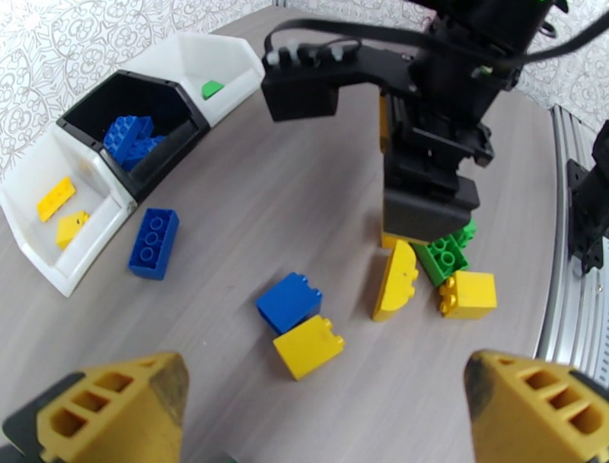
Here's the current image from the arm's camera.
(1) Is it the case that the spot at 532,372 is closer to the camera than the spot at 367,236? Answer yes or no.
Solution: Yes.
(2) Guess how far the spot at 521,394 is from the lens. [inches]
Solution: 2.3 inches.
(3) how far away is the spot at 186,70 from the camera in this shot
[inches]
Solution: 17.1 inches, roughly.
